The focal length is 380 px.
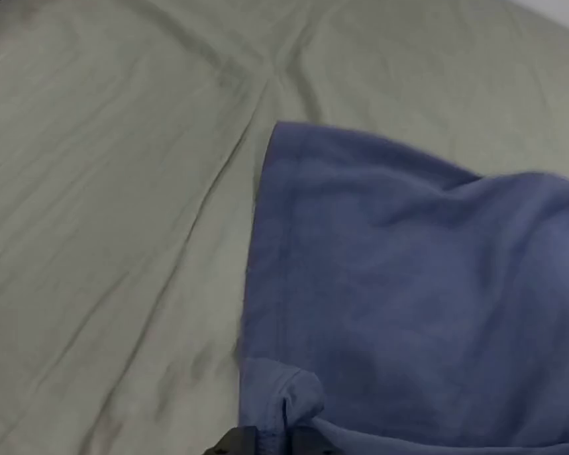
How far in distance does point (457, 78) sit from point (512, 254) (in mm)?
226

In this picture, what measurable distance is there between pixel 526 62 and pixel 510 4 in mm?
424

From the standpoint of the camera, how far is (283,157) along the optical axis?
8.67 inches

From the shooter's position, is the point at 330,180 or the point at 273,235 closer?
the point at 273,235

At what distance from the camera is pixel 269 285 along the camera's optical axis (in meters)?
0.17

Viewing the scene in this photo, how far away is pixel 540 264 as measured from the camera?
0.19 metres

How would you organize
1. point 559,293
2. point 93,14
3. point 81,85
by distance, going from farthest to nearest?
point 93,14
point 81,85
point 559,293

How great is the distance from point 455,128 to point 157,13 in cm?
32.8

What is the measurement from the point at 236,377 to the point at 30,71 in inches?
13.11

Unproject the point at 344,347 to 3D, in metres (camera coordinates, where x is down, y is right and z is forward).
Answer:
(0.051, 0.026, 0.154)

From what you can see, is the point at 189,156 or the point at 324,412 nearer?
the point at 324,412

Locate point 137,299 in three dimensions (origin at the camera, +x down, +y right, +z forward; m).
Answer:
(0.032, -0.068, 0.162)

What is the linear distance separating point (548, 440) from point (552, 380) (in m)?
0.03

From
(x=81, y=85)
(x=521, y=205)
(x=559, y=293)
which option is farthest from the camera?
(x=81, y=85)

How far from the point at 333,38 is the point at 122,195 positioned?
10.60 inches

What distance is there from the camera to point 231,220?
19.6 centimetres

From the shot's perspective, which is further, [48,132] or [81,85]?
[81,85]

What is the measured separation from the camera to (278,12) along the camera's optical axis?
38.6cm

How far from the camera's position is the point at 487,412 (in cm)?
14.1

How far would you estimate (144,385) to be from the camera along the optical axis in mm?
139

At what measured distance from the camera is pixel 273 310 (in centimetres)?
16.4

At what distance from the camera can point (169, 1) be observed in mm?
391

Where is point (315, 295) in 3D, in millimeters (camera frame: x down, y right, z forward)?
(31, 14, 169)
